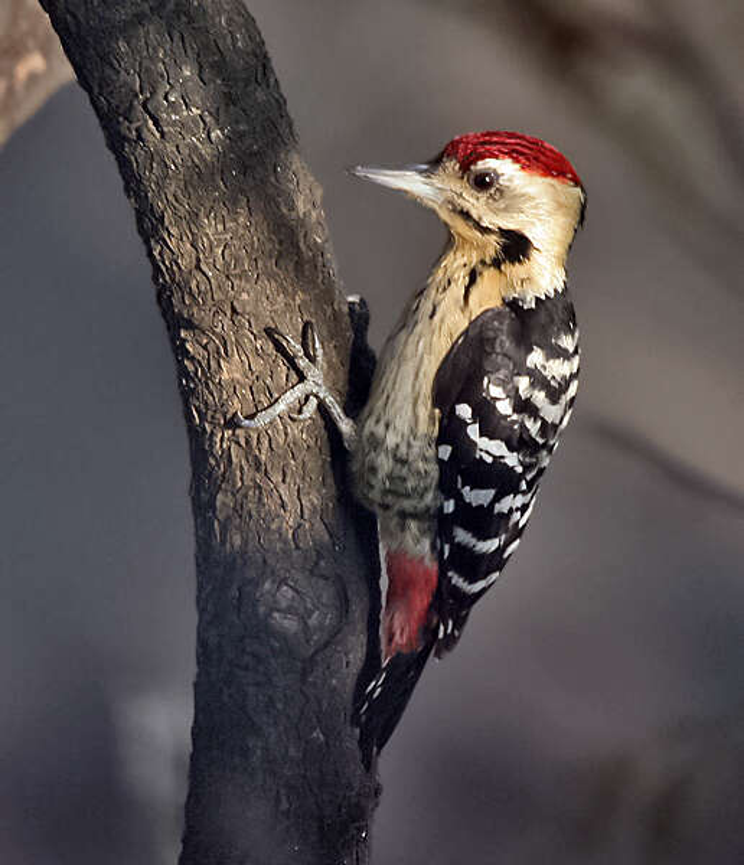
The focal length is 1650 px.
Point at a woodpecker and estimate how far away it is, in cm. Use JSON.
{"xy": [459, 395], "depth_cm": 39.8}
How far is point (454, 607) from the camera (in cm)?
41.9
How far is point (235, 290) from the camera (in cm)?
38.0
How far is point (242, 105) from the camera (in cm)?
36.8
